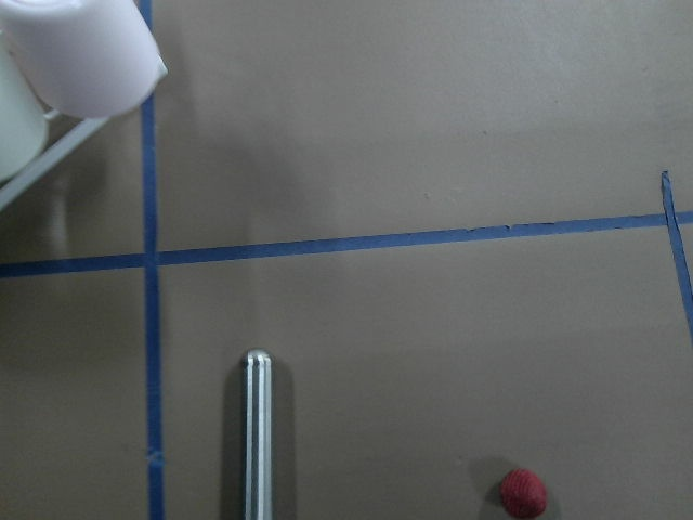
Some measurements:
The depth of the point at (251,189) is 374mm.
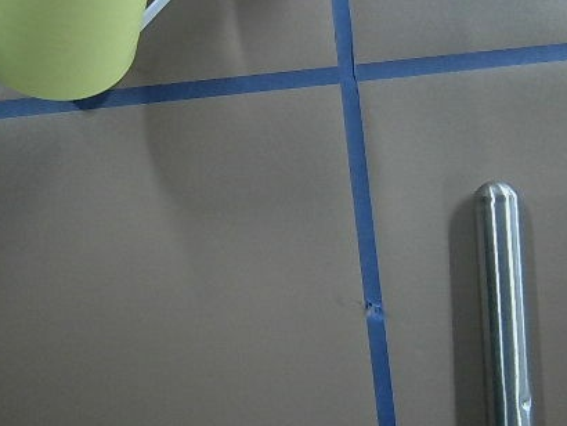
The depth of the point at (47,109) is 354mm.
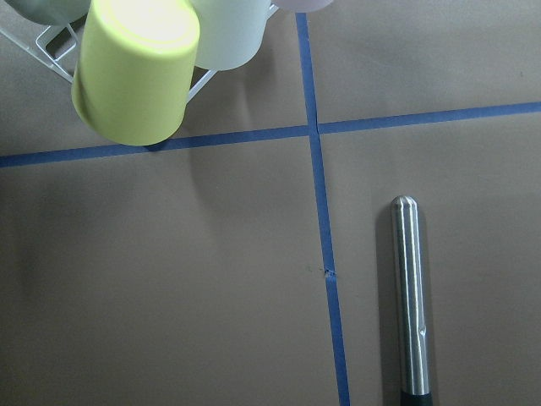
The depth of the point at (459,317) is 366mm.
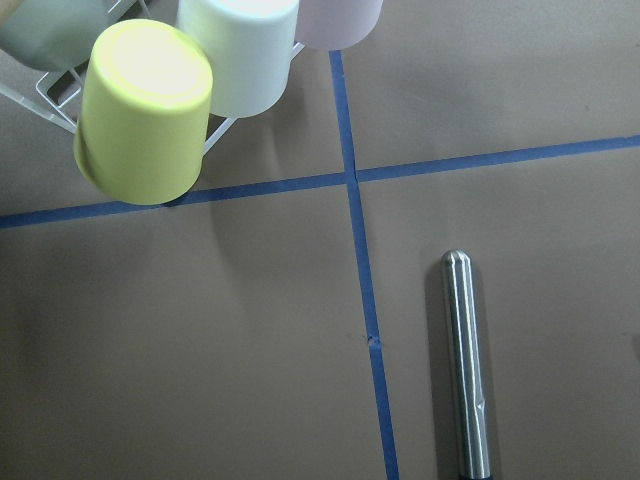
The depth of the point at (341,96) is 382mm.
